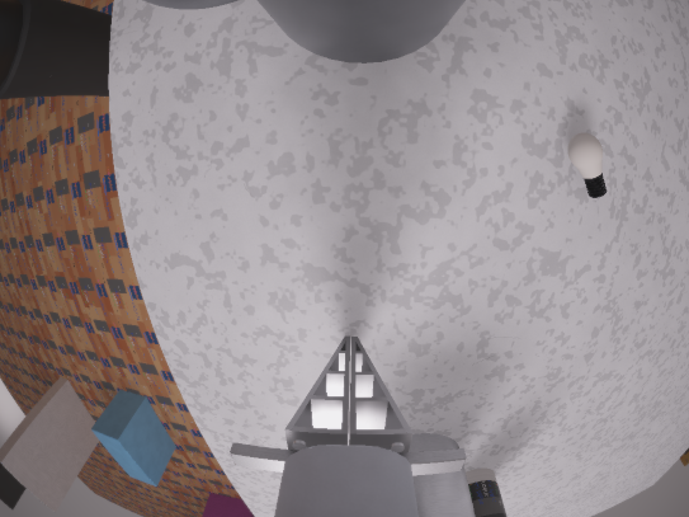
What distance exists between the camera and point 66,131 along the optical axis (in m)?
0.918

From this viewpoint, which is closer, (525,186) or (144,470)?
(525,186)

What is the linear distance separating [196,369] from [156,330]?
0.131 feet

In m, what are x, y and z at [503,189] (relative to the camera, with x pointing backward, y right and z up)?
(-0.141, 0.080, 0.035)

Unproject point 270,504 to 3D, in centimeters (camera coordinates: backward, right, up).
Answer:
(-29.0, -9.3, -30.0)

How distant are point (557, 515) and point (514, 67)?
2.183 ft

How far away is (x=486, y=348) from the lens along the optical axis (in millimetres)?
179

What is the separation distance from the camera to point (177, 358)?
0.198 metres

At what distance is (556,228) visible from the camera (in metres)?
0.146

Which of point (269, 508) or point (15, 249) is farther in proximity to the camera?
point (15, 249)

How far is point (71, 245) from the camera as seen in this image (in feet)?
3.713

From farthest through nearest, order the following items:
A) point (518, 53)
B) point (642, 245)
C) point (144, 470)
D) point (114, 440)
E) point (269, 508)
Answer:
point (144, 470)
point (114, 440)
point (269, 508)
point (642, 245)
point (518, 53)

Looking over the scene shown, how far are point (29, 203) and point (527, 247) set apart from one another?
2.053m

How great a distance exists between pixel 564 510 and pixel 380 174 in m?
0.630

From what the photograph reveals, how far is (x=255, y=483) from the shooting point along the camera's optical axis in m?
0.266

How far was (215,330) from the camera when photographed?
185 mm

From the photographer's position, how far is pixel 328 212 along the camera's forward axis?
0.498 ft
